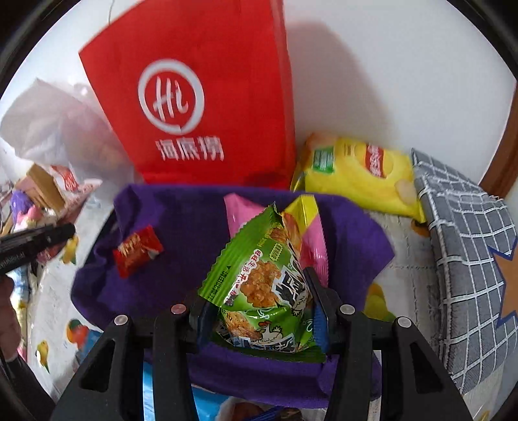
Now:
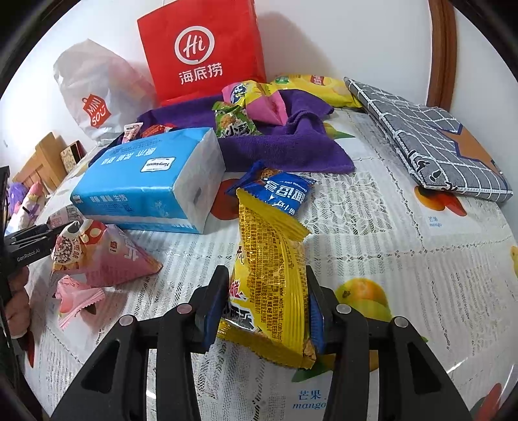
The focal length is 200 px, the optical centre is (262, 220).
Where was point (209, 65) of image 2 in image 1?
[201, 139]
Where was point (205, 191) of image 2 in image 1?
out of view
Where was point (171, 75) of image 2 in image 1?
[145, 141]
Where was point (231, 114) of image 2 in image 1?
hidden
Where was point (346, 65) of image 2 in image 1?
[411, 125]
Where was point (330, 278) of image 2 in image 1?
out of view
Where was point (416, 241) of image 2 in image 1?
out of view
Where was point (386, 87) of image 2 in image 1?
[450, 158]
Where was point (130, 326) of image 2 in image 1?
on the gripper
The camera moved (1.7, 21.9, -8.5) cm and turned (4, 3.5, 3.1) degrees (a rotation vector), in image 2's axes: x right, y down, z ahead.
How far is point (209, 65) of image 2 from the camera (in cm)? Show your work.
In image 1: (201, 139)
Lens distortion: too large to triangulate
Depth by eye ≈ 27.7 cm
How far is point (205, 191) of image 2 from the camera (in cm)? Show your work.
In image 1: out of view, so can't triangulate
Depth by eye ≈ 16.0 cm
